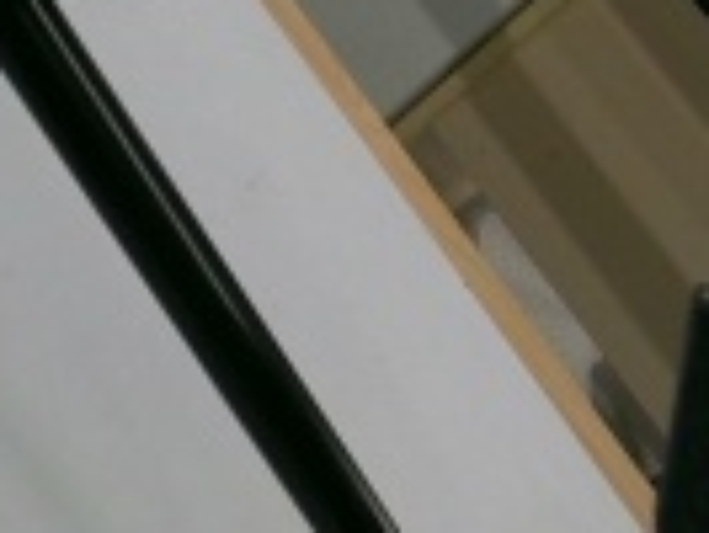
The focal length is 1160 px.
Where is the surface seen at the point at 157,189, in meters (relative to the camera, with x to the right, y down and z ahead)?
(-0.018, -0.007, 0.106)

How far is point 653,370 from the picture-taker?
1.47 m

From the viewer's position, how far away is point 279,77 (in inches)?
16.66

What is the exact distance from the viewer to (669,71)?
141.1 centimetres

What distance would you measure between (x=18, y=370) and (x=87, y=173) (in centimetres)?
13.0

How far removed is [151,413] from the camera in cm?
24.9

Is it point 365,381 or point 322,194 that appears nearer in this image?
point 365,381

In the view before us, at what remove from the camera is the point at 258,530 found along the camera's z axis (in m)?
0.25

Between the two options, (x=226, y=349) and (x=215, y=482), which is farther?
(x=215, y=482)

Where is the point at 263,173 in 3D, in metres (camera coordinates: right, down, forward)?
(-0.029, -0.029, 0.364)

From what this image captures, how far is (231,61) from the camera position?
400 mm

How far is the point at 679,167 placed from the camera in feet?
4.65

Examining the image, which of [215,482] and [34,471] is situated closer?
[34,471]

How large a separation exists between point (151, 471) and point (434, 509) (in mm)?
101

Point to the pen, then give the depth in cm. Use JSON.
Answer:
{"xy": [231, 354], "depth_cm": 11.0}

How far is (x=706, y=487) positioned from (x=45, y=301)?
172mm

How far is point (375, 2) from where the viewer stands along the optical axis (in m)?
1.55

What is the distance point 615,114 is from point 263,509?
4.092 ft
